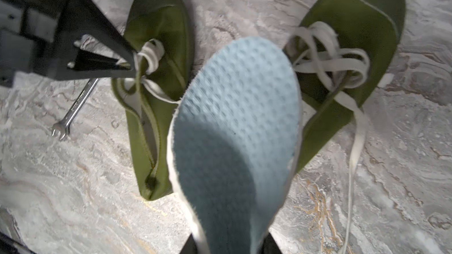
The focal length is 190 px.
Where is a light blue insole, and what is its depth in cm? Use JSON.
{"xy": [233, 115], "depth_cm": 9.2}
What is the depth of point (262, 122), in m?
0.088
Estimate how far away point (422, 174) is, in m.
0.216
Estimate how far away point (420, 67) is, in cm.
22.0
